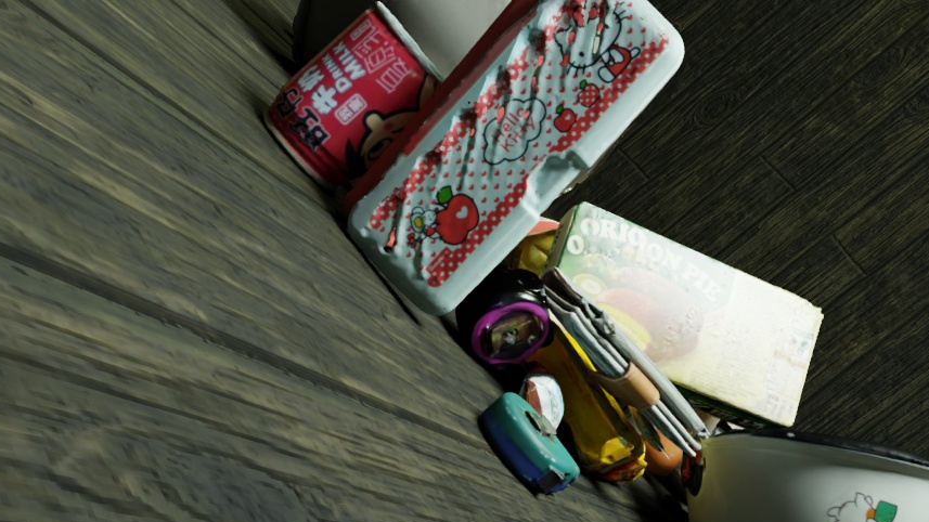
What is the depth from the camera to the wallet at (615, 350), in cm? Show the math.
Edge pixels: (541, 277), (702, 442)
Actual span across the view ~ 15.1 cm
Span in pixels = sqrt((702 - 541)**2 + (442 - 277)**2) = 231 px
Focal length ~ 990 px
Distance = focal length * actual span / span in pixels = 990 * 15.1 / 231 = 64.7 cm
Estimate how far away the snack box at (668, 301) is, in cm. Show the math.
Edge pixels: (547, 262), (806, 377)
Actual span across the view ~ 24.0 cm
Span in pixels = sqrt((806 - 547)**2 + (377 - 262)**2) = 283 px
Distance = focal length * actual span / span in pixels = 990 * 24.0 / 283 = 84.0 cm
